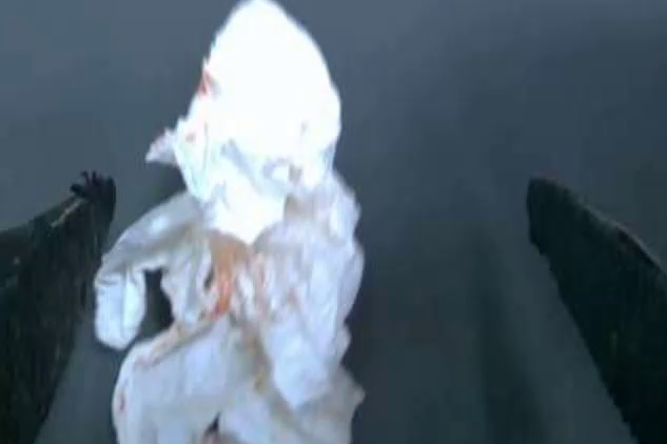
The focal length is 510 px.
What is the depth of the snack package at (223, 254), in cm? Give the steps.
Real size: about 5.8 cm
Edges: (105, 257), (362, 251)
Apparent size = sqrt((362 - 105)^2 + (257 - 251)^2) = 257 px
Distance = focal length * real size / apparent size = 510 * 5.8 / 257 = 11.5 cm
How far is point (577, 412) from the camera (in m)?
0.122
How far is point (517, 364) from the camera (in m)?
0.127
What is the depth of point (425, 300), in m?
0.133
